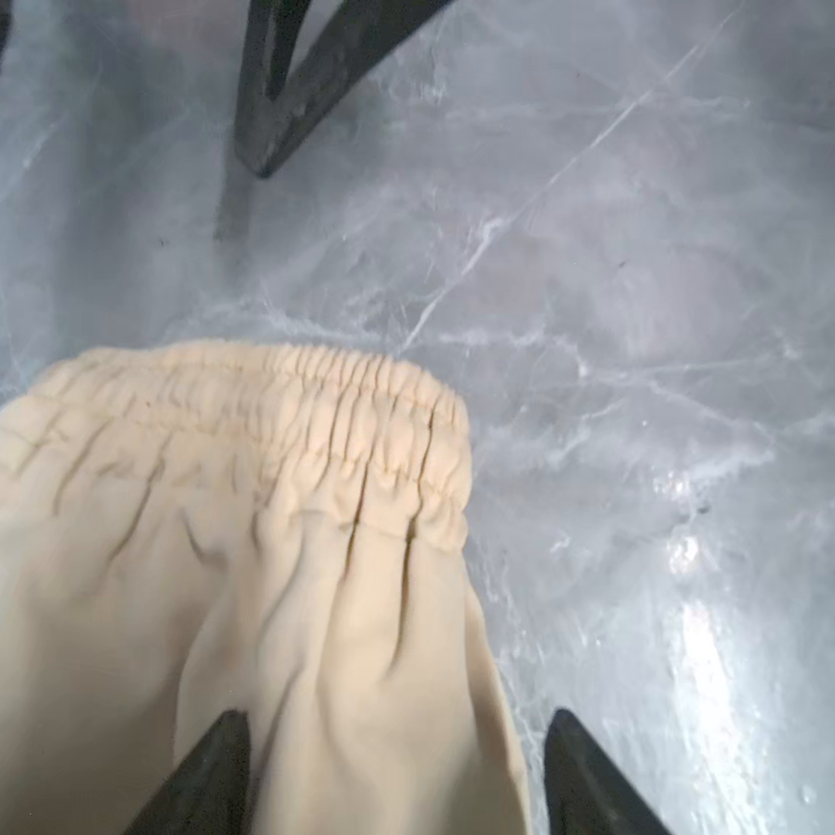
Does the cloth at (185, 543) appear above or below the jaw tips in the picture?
The cloth at (185, 543) appears above the jaw tips in the picture.

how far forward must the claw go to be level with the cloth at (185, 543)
About 5.2 cm along the axis.

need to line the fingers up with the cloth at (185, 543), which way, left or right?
Left.

